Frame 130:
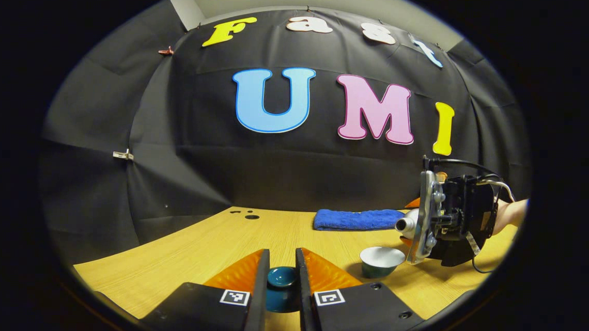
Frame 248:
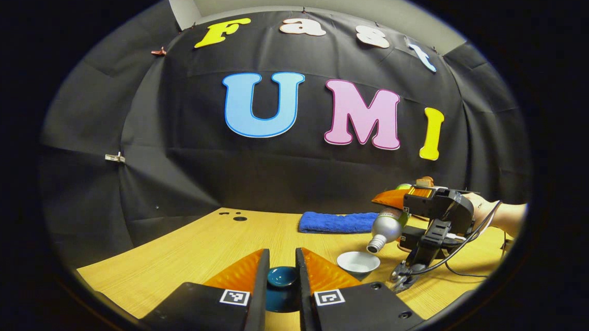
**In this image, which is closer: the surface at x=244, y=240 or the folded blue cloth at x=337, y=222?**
The surface at x=244, y=240.

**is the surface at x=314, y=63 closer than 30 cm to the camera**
No.

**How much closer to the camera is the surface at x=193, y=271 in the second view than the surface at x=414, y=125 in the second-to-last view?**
41.4 cm.

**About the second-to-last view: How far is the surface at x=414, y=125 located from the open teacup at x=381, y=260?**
70.8 cm.

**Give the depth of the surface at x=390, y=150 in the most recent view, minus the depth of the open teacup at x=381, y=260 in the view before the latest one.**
46.7 cm.

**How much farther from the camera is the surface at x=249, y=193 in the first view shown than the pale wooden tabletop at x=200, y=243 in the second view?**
35.4 cm.

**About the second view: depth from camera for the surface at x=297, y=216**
67.8 cm.

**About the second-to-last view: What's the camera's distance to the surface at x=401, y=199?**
65.4 cm.

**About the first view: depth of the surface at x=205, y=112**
60.6 cm.

